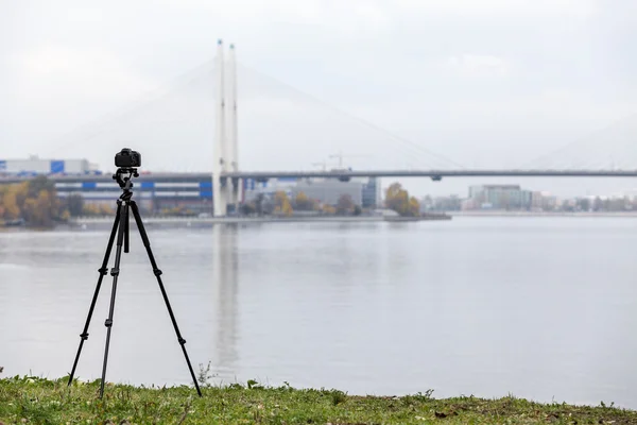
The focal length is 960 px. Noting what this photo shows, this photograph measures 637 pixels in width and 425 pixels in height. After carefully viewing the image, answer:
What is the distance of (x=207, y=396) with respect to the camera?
22.3 feet

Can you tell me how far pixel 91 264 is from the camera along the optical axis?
120 ft

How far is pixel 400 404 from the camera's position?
7000 millimetres

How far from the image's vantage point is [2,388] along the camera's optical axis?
652 cm

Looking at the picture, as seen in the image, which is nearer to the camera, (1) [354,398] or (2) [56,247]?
(1) [354,398]

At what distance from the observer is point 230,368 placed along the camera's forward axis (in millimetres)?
13398

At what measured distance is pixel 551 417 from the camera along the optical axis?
6.34m

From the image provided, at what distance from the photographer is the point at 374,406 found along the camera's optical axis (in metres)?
6.79

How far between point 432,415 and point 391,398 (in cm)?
113

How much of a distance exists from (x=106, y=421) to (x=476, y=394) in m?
6.86

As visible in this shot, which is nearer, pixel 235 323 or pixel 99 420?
pixel 99 420

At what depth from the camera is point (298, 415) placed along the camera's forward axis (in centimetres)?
568

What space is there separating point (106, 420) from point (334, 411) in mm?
1477

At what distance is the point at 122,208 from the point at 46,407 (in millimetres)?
1304

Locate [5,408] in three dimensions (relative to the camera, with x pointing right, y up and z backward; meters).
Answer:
(-1.82, -1.14, -5.57)

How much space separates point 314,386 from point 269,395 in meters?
4.71

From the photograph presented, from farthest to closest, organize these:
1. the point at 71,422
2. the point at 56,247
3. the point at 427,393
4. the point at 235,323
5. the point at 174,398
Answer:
the point at 56,247 > the point at 235,323 > the point at 427,393 > the point at 174,398 > the point at 71,422

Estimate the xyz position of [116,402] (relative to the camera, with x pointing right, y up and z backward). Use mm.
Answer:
(-1229, -1152, -5820)

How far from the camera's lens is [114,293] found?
599cm

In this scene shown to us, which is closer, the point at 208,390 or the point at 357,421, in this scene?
the point at 357,421

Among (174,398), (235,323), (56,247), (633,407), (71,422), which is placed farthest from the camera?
(56,247)

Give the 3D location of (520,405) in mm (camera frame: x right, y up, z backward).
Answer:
(1487, -1416, -7039)

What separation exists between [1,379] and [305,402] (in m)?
2.38
